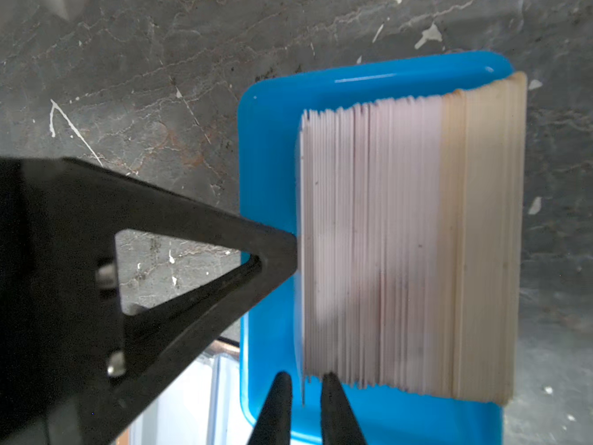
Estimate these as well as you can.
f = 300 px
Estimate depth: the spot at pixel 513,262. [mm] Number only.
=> 80
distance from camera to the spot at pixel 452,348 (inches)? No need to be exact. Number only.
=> 3
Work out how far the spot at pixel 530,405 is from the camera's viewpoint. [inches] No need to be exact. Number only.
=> 5
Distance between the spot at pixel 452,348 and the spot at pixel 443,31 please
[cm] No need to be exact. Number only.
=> 12
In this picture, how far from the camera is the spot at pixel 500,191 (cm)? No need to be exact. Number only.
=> 8
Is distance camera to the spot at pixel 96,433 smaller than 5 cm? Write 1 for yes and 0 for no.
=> 0
